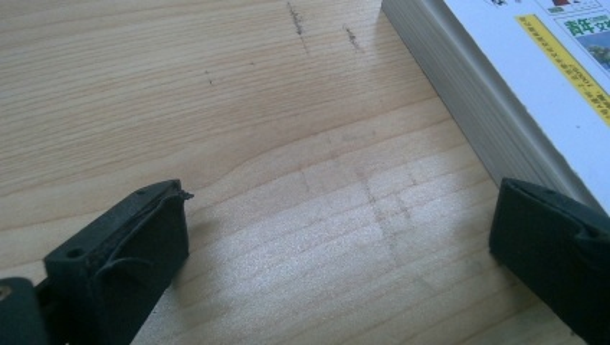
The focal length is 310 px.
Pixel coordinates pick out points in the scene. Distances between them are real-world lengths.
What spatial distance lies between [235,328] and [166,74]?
102 millimetres

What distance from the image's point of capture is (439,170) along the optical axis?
0.108m

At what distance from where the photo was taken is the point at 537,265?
0.235 feet

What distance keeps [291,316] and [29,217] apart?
9.3 centimetres

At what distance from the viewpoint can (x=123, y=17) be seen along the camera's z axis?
14.5 cm

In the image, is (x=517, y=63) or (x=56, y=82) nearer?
(x=517, y=63)

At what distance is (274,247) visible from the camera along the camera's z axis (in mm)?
98

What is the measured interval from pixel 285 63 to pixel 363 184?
0.062 meters

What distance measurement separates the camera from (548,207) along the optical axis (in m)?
0.067

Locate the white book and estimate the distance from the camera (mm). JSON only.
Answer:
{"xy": [531, 65], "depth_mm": 98}

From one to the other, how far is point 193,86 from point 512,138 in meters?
0.115

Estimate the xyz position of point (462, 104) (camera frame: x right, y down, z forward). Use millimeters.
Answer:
(56, -24, 110)

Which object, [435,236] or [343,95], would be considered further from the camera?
[343,95]

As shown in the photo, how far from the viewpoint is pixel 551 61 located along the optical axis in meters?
0.100

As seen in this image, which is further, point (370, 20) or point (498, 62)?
point (370, 20)

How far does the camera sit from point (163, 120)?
0.392 ft

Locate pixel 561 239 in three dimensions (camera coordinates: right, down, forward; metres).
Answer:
(0.054, 0.014, 0.065)

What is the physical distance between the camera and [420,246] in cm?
9.7

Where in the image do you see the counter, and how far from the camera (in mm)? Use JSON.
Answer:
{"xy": [252, 144], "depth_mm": 114}
